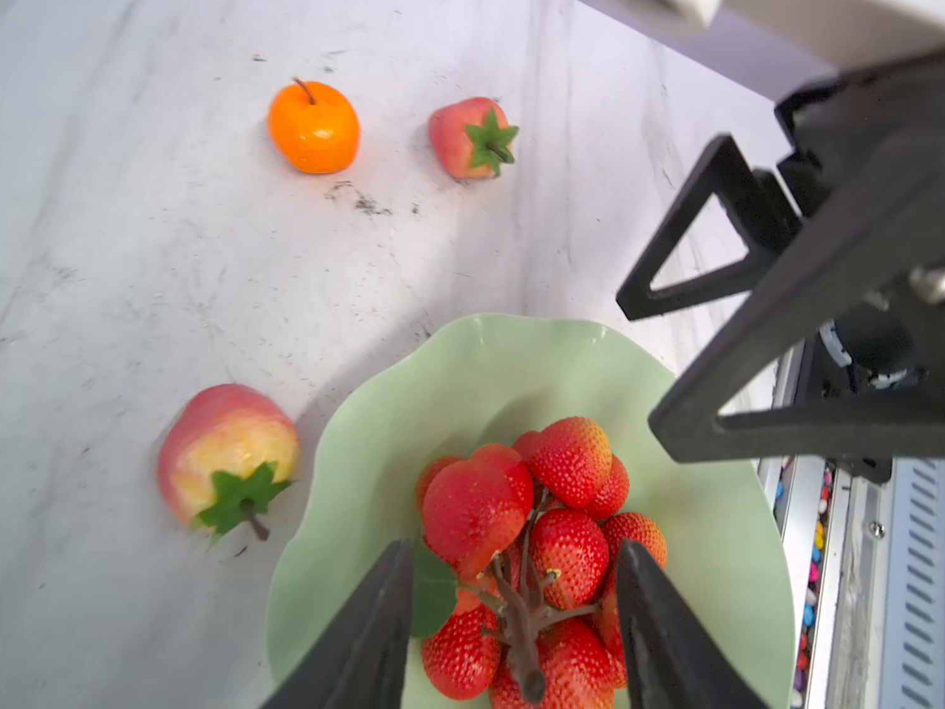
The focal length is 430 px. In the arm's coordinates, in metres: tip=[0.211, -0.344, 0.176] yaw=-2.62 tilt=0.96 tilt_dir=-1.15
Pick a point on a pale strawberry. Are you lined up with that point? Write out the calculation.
Pale strawberry: pixel (226, 452)
Where the gripper would land if it went straight down: (487, 570)
Gap right in the picture ≈ -0.117 m
Gap up in the picture ≈ 0.045 m
Picture right, in the arm's axes = (cos(yaw), sin(yaw)) = (cos(-2.62), sin(-2.62)) = (-0.867, -0.498)
Picture up, in the arm's axes = (-sin(yaw), cos(yaw)) = (0.498, -0.867)
Move = gap right * picture right + gap up * picture up = -0.117 * (-0.867, -0.498) + 0.045 * (0.498, -0.867) = (0.124, 0.019) m
Target = tip + move = (0.211, -0.344) + (0.124, 0.019) = (0.335, -0.325) m
Length of the move = sqrt(0.124^2 + 0.019^2) = 0.125 m
Lined up (within 0.02 m)? 0.125 >= 0.02, so no
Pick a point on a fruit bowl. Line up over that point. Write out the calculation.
Fruit bowl: pixel (514, 359)
Where the gripper would land if it went straight down: (487, 570)
Gap right in the picture ≈ 0.015 m
Gap up in the picture ≈ 0.097 m
Picture right, in the arm's axes = (cos(yaw), sin(yaw)) = (cos(-2.62), sin(-2.62)) = (-0.867, -0.498)
Picture up, in the arm's axes = (-sin(yaw), cos(yaw)) = (0.498, -0.867)
Move = gap right * picture right + gap up * picture up = 0.015 * (-0.867, -0.498) + 0.097 * (0.498, -0.867) = (0.035, -0.092) m
Target = tip + move = (0.211, -0.344) + (0.035, -0.092) = (0.246, -0.436) m
Length of the move = sqrt(0.035^2 + (-0.092)^2) = 0.098 m
Lined up before the move (within 0.02 m)? 0.098 >= 0.02, so no
